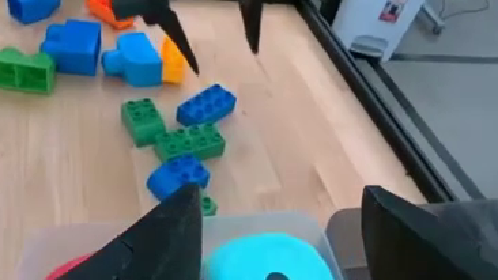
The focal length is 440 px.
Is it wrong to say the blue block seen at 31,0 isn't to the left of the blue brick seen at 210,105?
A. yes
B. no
A
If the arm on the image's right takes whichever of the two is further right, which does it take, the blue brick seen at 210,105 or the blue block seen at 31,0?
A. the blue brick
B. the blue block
A
